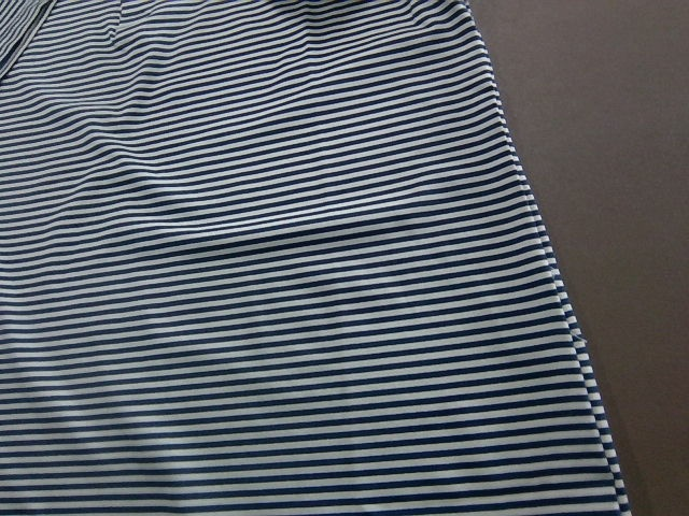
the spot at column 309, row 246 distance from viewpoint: 29.1 centimeters
